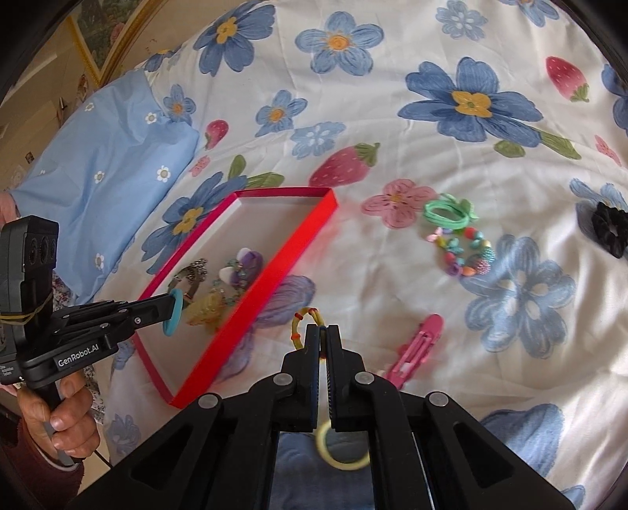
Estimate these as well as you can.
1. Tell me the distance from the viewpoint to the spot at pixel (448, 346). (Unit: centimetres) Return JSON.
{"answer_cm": 14.2}
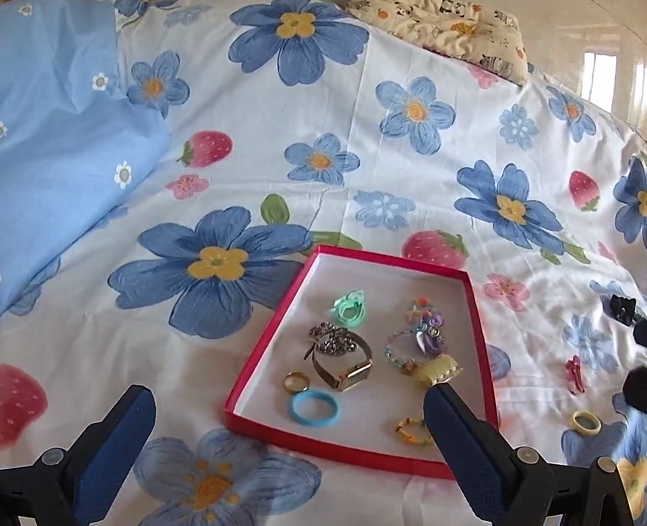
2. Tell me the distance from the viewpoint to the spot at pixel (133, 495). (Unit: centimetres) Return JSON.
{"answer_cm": 16.3}
